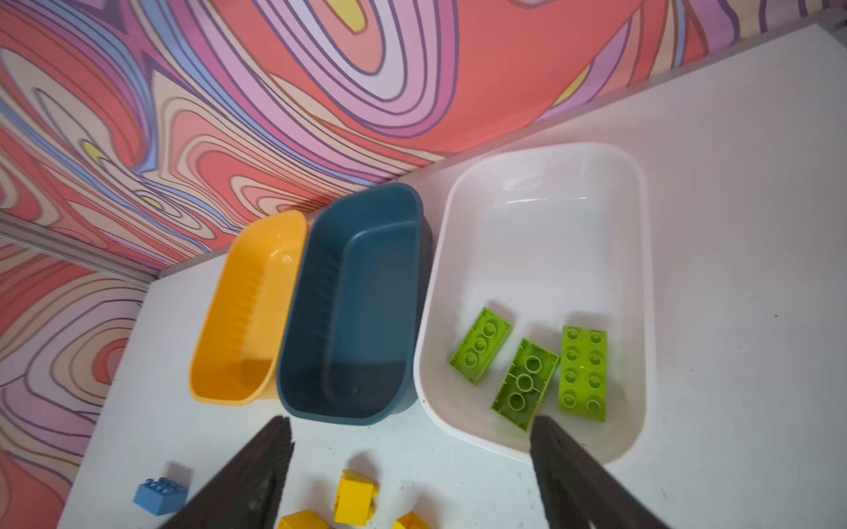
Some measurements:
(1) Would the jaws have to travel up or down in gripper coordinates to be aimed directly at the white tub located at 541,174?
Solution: Up.
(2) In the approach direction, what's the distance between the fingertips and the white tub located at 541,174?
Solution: 24.2 cm.
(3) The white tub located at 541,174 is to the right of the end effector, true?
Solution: Yes.
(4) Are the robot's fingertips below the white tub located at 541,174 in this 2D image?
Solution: Yes.
